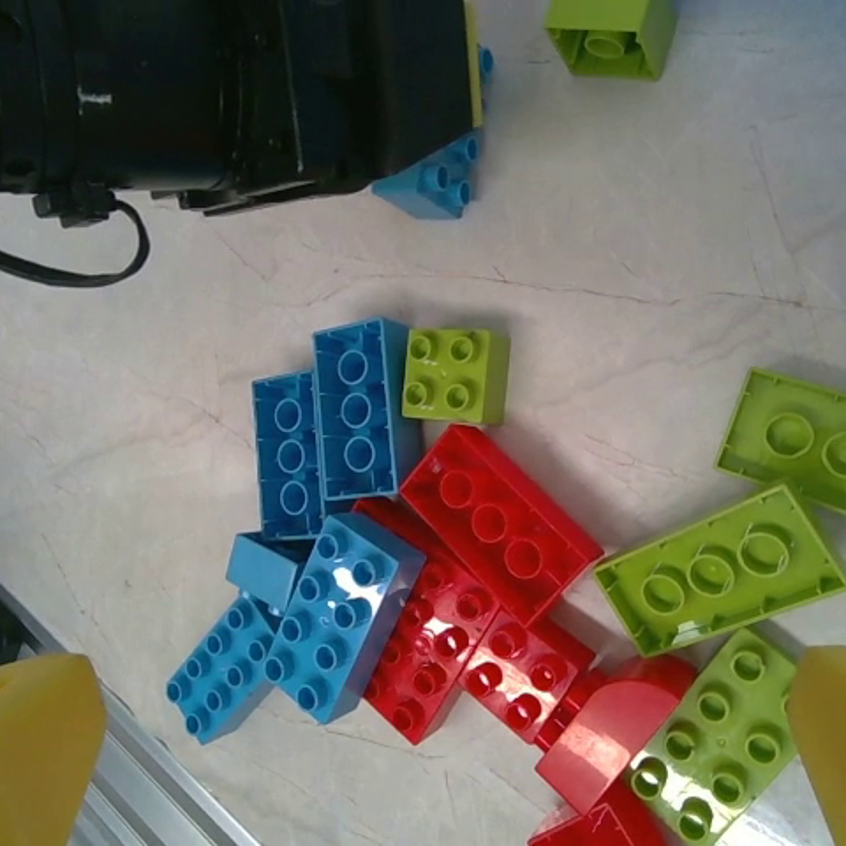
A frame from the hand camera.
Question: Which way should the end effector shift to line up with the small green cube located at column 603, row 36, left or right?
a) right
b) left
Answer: a

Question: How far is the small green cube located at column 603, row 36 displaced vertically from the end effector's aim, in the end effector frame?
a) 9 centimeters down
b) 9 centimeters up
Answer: b

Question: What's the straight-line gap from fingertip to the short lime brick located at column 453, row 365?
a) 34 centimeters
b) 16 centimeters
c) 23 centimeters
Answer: b

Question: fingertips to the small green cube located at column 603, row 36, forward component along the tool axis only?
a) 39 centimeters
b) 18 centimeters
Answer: b

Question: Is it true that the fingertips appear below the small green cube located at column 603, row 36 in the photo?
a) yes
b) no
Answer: a

